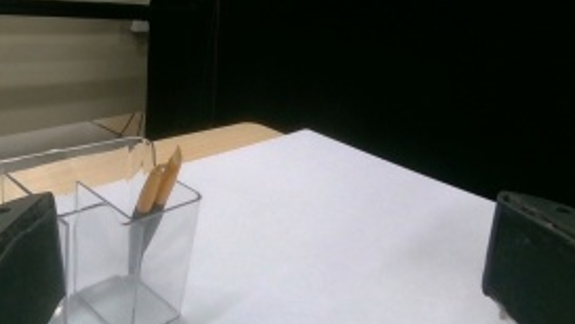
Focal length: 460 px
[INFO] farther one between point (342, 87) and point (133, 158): point (342, 87)
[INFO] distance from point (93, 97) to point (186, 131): 17 inches
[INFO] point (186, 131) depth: 63 inches
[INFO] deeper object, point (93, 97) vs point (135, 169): point (93, 97)
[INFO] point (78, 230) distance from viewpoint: 7 inches
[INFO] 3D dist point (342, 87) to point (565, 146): 23 inches
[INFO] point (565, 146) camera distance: 44 inches
